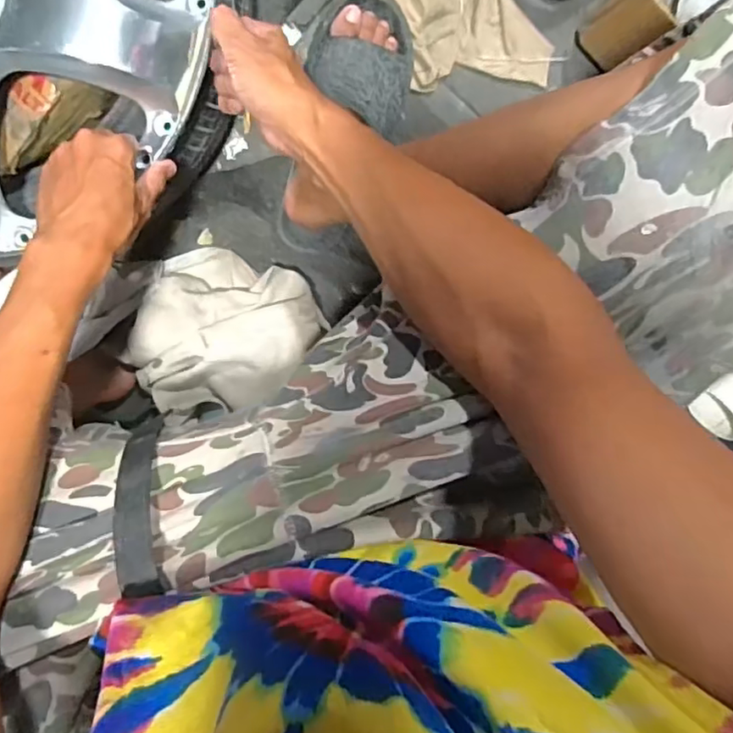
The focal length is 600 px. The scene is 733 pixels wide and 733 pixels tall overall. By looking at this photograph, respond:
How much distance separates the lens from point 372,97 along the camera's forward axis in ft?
2.007

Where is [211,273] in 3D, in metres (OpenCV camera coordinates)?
(-0.192, -0.115, 0.713)

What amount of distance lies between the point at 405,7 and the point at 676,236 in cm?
45.9

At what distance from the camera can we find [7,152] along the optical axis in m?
0.485

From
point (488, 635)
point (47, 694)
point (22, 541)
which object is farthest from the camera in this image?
point (47, 694)

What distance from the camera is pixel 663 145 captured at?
34.4cm

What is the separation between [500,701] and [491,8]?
676 millimetres

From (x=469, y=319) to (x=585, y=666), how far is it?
18.4 centimetres

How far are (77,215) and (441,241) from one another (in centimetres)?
24.5

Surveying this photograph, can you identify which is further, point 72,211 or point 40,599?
point 72,211

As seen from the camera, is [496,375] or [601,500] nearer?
[601,500]

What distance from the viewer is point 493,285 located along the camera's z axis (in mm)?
346

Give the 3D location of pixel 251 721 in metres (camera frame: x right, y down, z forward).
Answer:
(-0.042, 0.126, 0.217)

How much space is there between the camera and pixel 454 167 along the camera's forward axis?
1.508ft

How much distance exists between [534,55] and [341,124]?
0.375m

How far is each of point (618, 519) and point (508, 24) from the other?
0.607 meters

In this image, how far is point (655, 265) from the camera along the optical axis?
1.160 feet

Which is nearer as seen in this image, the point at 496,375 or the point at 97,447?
the point at 496,375

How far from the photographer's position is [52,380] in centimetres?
34.6

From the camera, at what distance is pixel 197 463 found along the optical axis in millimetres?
387

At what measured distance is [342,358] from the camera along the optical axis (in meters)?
0.432

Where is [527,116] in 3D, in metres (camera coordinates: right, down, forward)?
(0.107, -0.171, 0.423)

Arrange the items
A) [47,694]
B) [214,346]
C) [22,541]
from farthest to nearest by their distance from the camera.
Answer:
1. [214,346]
2. [47,694]
3. [22,541]
